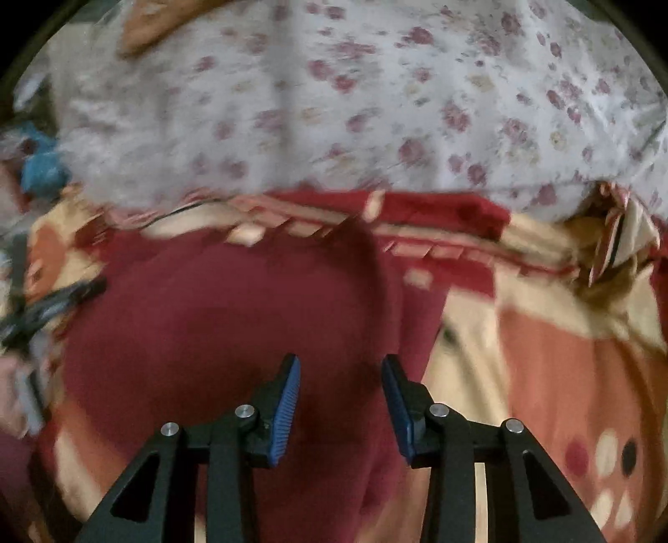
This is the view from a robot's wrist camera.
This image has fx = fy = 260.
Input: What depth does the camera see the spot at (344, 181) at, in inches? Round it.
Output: Its depth is about 10 inches.
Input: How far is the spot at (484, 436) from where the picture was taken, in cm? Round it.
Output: It's roughly 7 centimetres from the lens.
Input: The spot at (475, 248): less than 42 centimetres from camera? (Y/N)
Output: Y
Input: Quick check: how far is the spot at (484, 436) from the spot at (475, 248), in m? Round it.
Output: It comes to 0.20 metres.
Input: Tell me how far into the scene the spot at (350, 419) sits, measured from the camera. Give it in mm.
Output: Around 130 millimetres.
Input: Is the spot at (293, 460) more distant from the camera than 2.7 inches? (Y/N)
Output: Y
